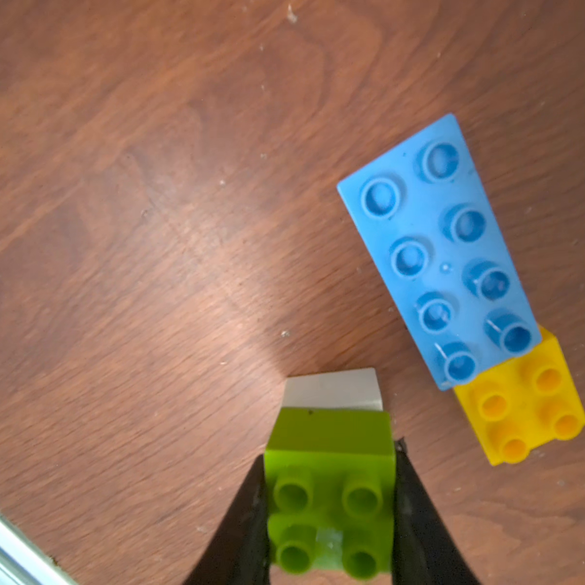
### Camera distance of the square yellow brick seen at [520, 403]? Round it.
10 centimetres

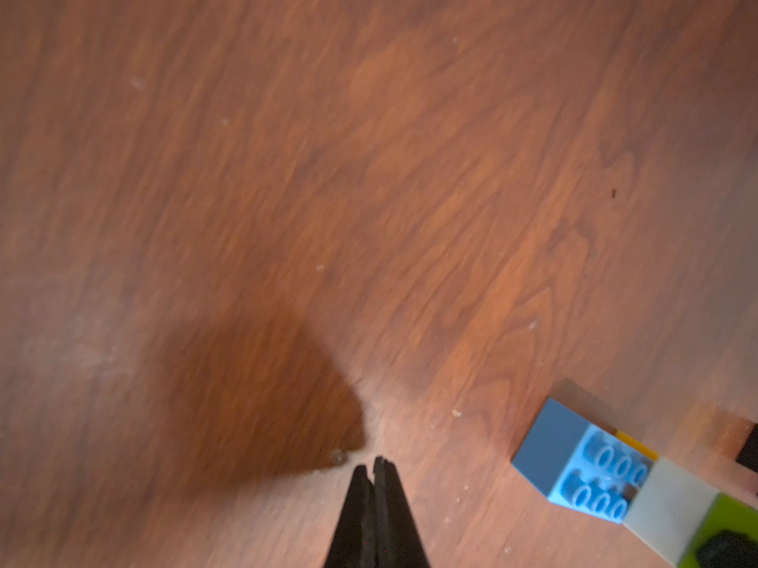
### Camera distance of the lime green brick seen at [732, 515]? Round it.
11 centimetres

